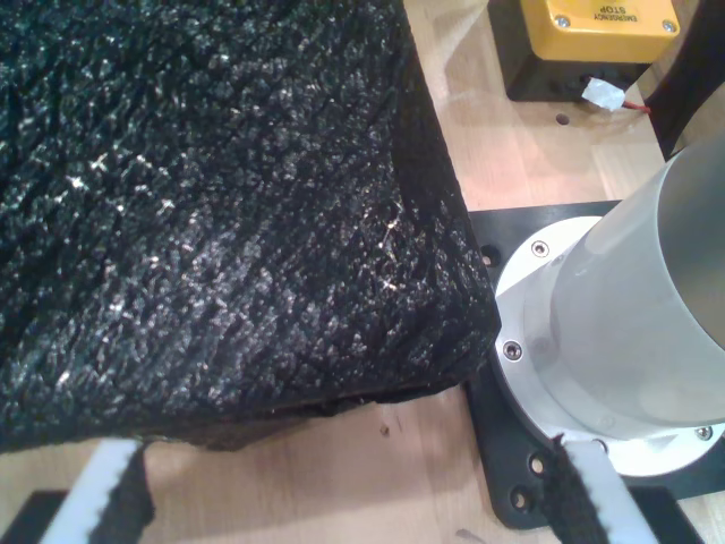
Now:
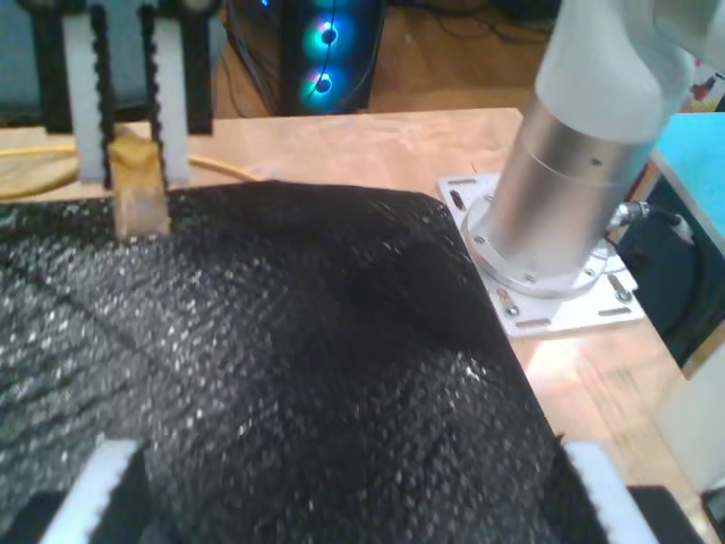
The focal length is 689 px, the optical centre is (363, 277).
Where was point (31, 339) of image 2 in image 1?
out of view
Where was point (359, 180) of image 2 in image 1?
out of view
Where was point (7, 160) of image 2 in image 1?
out of view
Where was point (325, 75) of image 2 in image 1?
out of view
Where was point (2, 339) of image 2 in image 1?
out of view
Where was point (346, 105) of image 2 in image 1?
out of view
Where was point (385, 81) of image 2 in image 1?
out of view
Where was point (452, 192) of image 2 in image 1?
out of view
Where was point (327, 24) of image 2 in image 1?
out of view
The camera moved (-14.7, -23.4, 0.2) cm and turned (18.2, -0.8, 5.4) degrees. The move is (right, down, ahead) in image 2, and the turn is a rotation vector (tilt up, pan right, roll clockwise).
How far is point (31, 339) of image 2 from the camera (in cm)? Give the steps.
Same point in image 1: out of view, so can't triangulate
Depth by eye ≈ 37.5 cm
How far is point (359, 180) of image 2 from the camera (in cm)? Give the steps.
Same point in image 1: out of view, so can't triangulate
Depth by eye ≈ 61.5 cm
